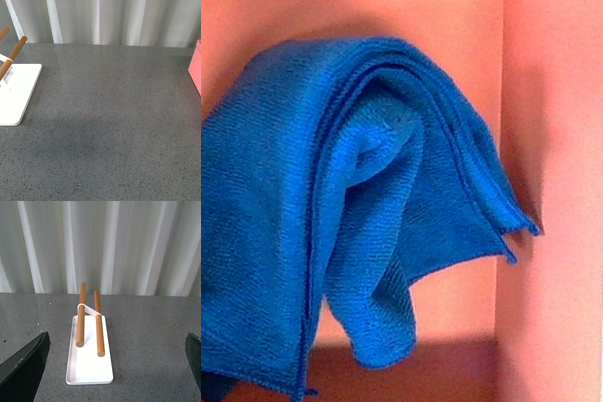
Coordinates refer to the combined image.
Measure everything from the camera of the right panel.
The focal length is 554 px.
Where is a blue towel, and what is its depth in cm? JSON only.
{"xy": [326, 205], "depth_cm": 26.9}
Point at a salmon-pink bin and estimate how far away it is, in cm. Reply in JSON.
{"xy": [562, 192], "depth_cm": 31.3}
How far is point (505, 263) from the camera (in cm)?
36.3
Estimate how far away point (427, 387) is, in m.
0.36
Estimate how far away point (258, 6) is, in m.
0.34
